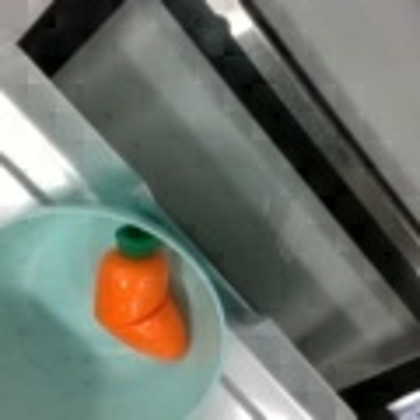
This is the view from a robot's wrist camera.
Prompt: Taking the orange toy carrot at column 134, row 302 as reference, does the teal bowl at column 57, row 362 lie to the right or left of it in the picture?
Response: left

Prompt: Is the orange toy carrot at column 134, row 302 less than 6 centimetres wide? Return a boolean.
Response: true

